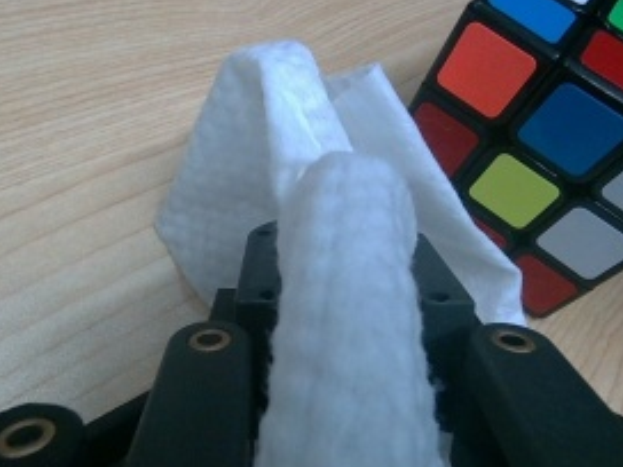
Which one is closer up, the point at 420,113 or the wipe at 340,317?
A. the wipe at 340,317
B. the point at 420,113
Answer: A. the wipe at 340,317
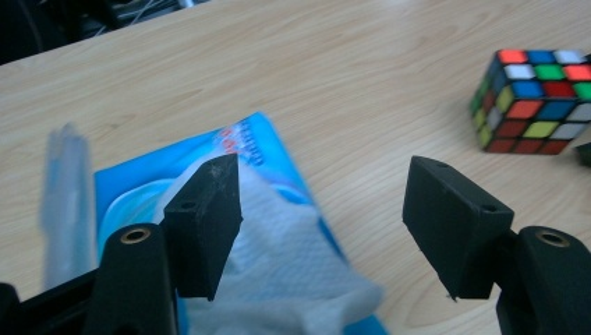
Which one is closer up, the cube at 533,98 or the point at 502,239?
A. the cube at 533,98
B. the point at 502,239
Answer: B. the point at 502,239
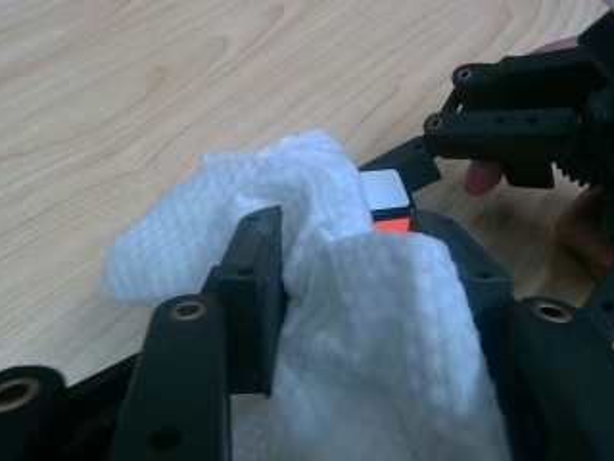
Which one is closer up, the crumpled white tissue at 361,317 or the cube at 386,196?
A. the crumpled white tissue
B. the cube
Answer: A. the crumpled white tissue
